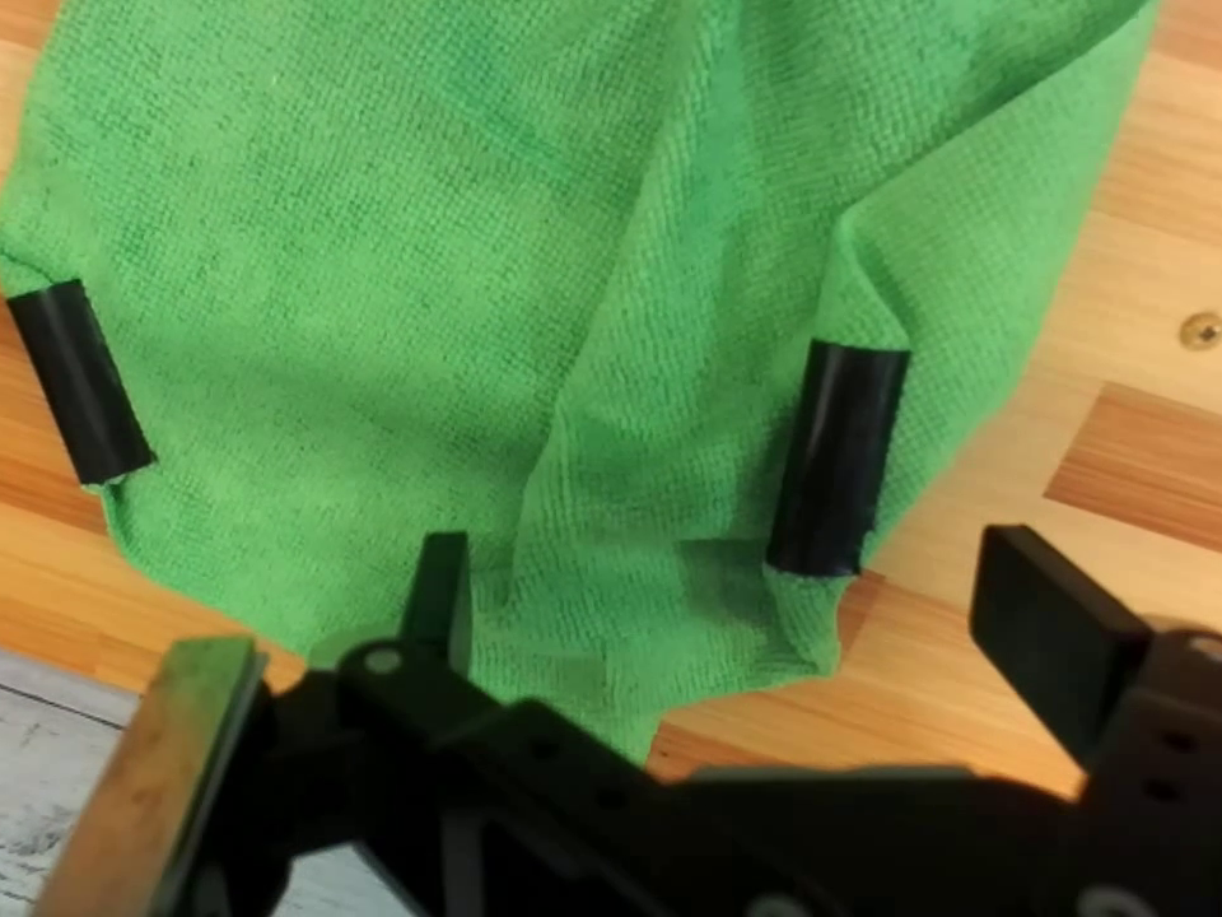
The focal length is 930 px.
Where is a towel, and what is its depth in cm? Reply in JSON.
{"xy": [326, 320], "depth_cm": 21.6}
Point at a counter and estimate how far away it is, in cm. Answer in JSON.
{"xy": [1220, 485], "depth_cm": 20.1}
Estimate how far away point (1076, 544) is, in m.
0.211
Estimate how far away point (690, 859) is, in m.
0.075
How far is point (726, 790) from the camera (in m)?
0.093
